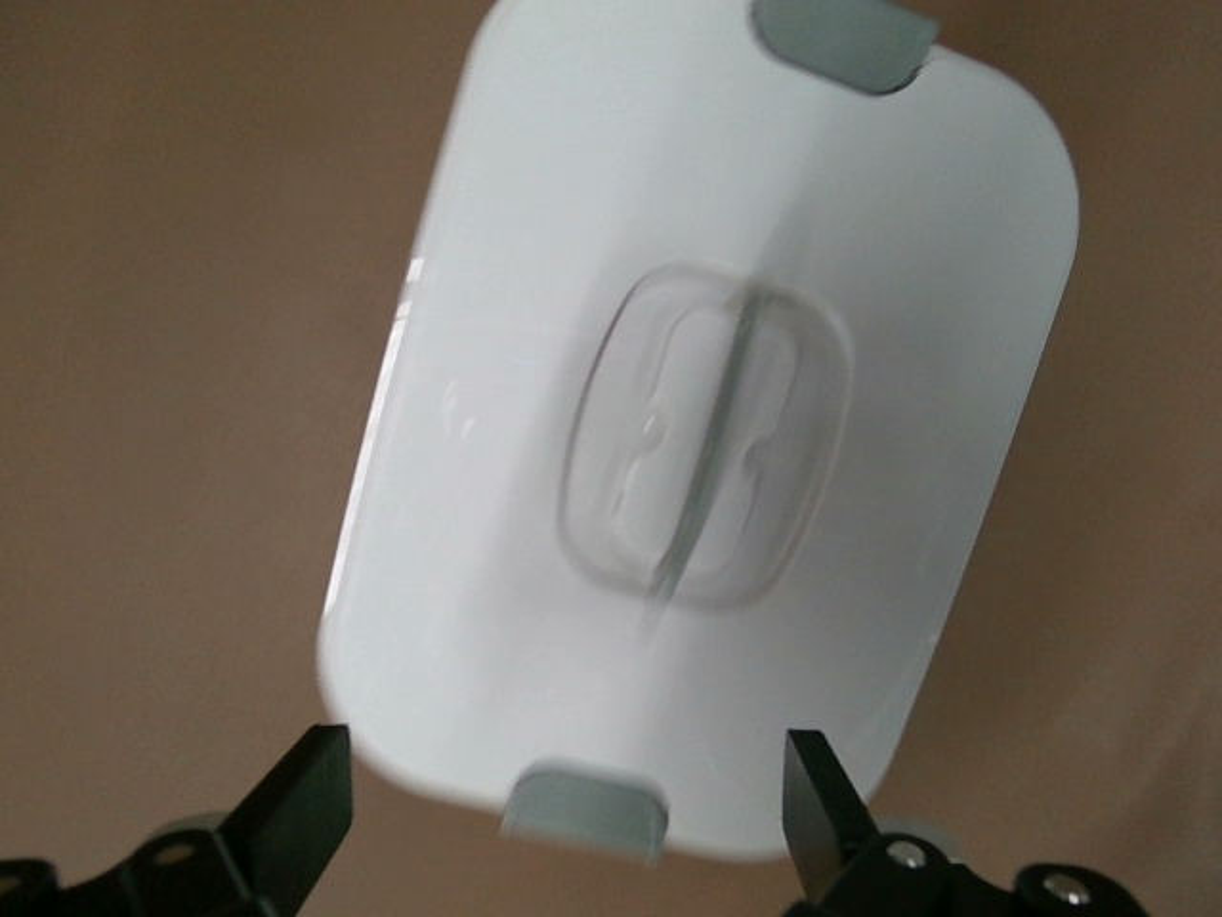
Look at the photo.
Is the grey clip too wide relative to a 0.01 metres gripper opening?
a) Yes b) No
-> a)
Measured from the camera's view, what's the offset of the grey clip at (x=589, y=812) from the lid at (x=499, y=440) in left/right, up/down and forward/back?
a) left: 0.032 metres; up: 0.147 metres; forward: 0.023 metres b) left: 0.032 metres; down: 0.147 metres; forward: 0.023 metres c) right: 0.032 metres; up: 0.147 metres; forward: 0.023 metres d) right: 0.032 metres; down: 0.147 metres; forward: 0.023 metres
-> d)
